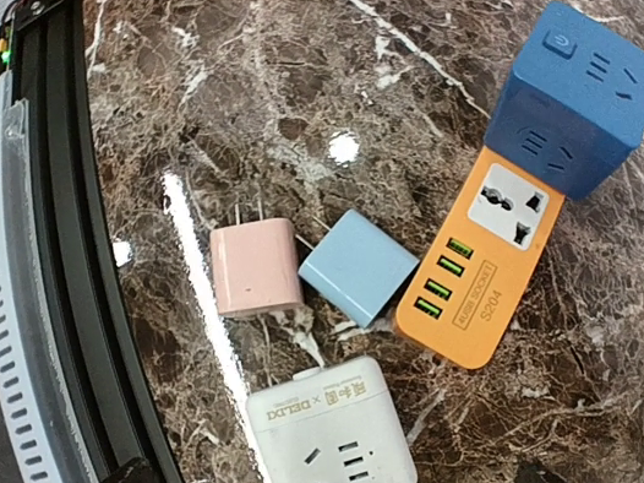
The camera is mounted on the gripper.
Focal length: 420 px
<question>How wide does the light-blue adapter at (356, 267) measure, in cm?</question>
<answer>4.2cm</answer>
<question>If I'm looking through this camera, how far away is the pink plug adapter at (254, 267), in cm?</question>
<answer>19.5cm</answer>
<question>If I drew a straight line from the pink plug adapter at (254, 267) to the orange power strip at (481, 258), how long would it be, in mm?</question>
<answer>106mm</answer>
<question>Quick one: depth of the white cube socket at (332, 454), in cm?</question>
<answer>15.0cm</answer>
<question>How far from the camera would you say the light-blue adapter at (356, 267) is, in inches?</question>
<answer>7.6in</answer>
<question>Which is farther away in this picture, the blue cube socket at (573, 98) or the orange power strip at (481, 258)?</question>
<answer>the orange power strip</answer>
